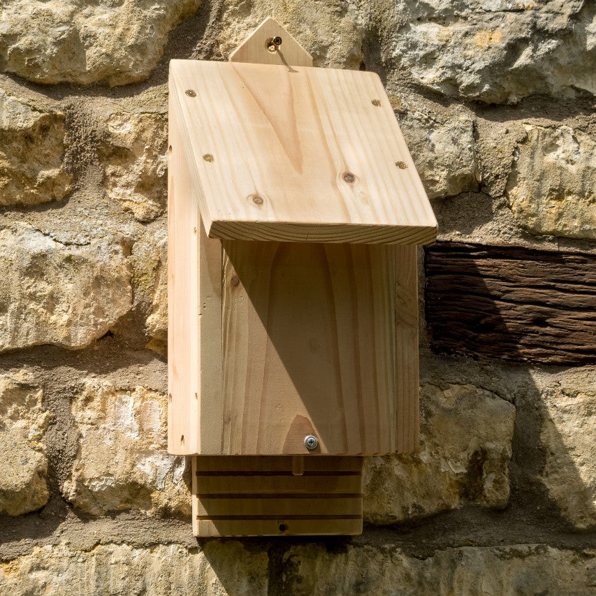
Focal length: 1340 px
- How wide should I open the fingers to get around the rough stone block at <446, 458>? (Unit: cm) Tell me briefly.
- Around 10 centimeters across.
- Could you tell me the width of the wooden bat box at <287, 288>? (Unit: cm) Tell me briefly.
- About 17 centimeters.
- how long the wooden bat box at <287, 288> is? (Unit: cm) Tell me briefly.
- Best guess, 35 centimeters.
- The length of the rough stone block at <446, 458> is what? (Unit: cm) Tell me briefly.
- 14 centimeters end to end.
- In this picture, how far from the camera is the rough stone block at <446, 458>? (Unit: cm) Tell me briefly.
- It's roughly 104 centimeters from the lens.
